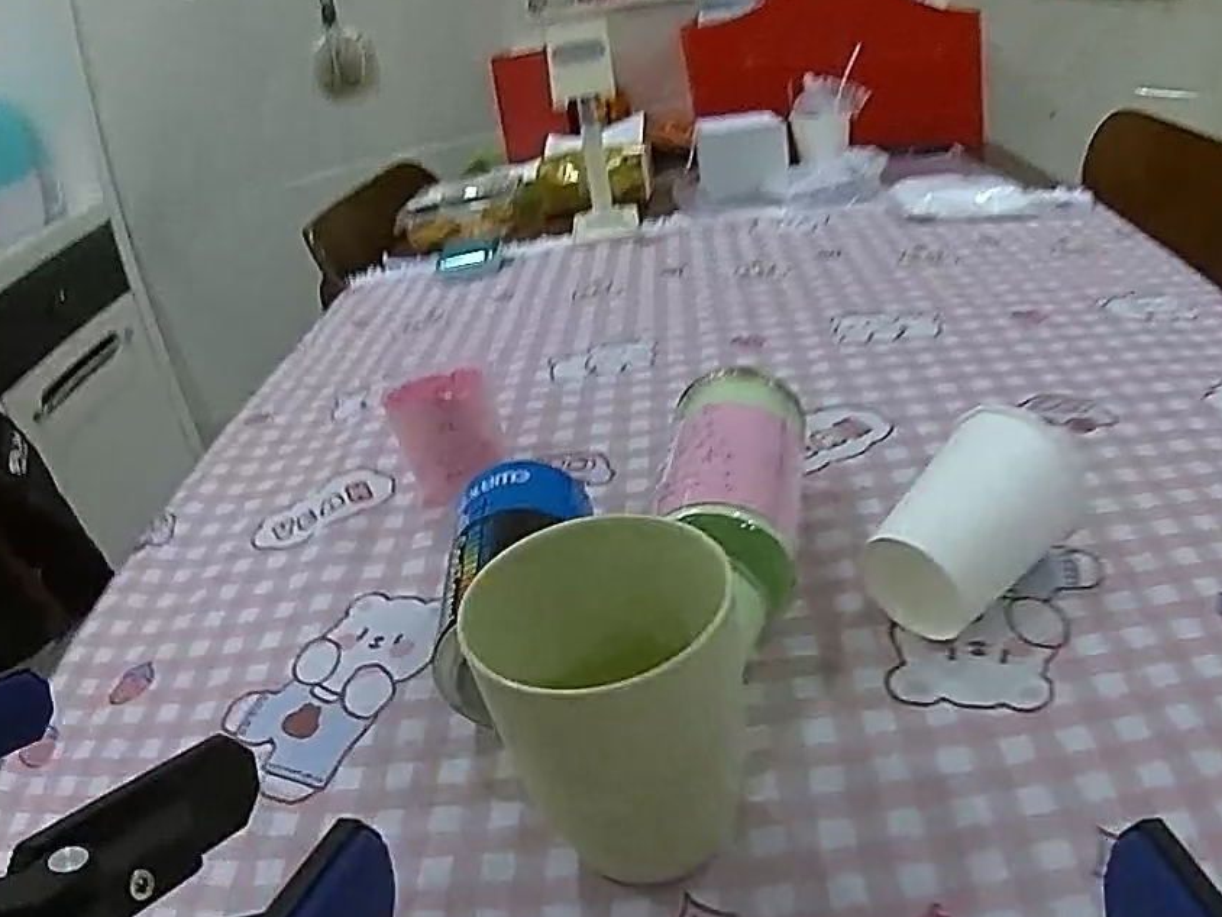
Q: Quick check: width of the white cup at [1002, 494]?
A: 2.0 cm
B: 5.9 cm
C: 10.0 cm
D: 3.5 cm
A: B: 5.9 cm
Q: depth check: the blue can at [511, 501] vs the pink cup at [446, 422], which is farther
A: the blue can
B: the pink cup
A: B: the pink cup
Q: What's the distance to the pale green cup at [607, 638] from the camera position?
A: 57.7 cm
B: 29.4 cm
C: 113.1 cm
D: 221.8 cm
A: B: 29.4 cm
